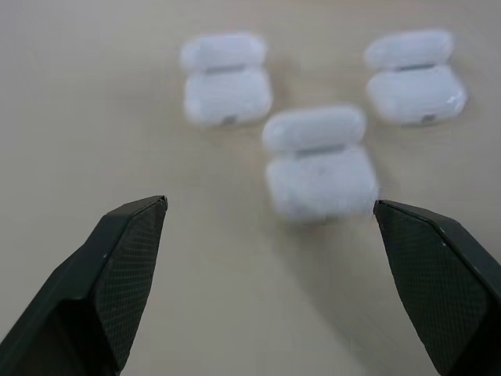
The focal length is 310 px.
[request] How long is the white case at pixel [415, 106] please?
[reply] Approximately 5.0 cm
[request] Checking: how far is the white case at pixel [415, 106] from my camera right now?
[reply] Approximately 16.1 cm
